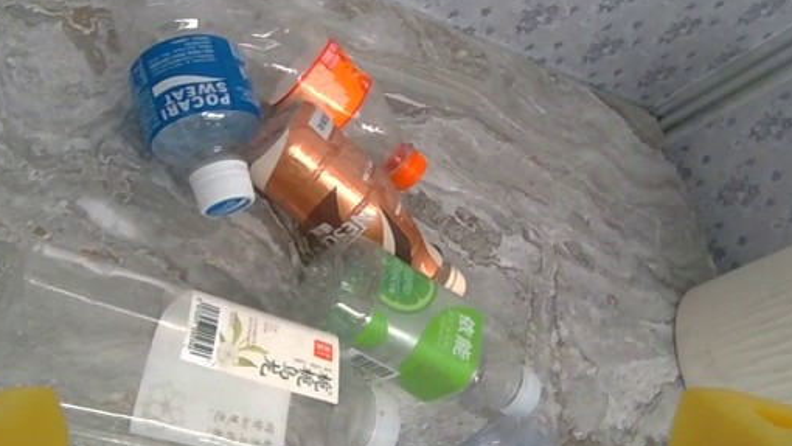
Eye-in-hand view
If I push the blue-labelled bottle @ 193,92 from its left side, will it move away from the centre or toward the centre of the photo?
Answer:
Toward the centre
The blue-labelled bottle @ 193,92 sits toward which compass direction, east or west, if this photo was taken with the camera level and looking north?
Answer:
West
